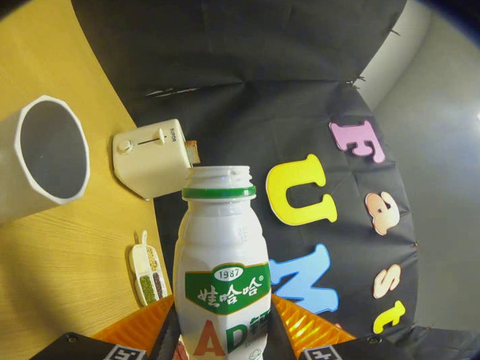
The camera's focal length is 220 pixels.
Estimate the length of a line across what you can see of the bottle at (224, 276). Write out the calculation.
Physical size ≈ 5.0 cm
Edges: (174, 276), (269, 276)
Size in pixels = 269 − 174 = 95 px
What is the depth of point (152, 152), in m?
0.51
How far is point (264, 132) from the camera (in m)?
1.05
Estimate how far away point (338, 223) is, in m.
0.93
